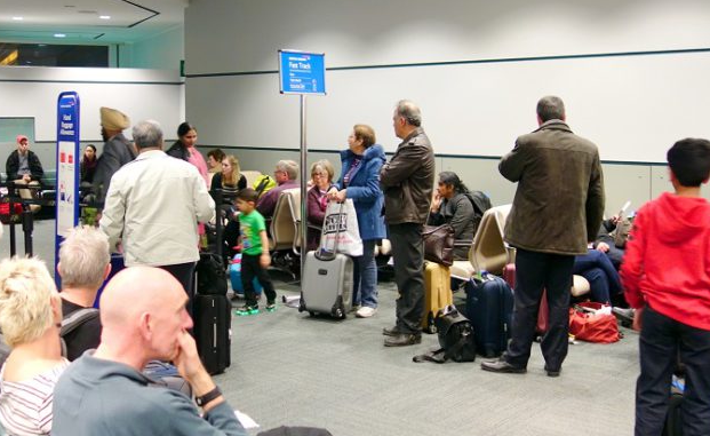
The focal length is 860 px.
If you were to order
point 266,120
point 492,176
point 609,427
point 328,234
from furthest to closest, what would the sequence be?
point 266,120
point 492,176
point 328,234
point 609,427

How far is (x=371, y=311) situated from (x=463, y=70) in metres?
3.75

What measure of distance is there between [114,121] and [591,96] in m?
4.86

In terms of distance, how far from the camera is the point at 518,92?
9420mm

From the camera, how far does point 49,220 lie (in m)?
14.6

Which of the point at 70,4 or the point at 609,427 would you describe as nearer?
the point at 609,427

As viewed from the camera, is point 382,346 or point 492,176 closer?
point 382,346

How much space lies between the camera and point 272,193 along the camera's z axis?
28.5 ft

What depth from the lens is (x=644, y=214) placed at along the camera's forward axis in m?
3.68

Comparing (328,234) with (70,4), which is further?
(70,4)

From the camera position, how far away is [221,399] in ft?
7.92

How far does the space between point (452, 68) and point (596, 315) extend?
4.22 m

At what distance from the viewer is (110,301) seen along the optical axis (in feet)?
7.14

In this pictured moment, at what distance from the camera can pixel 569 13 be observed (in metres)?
8.94

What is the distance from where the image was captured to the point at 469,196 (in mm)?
8291

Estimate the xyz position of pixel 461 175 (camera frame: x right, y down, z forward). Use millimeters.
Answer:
(1224, -490, 9943)

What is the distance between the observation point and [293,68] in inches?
313

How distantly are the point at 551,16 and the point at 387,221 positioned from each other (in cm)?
402

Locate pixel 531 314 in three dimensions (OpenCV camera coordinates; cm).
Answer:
(109, 60, 540)

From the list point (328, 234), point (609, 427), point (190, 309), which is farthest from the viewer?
point (328, 234)

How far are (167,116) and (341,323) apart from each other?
10.6m

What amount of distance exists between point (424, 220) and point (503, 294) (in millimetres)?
767

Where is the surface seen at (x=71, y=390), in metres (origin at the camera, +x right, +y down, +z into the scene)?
(-0.71, 0.43, 2.16)
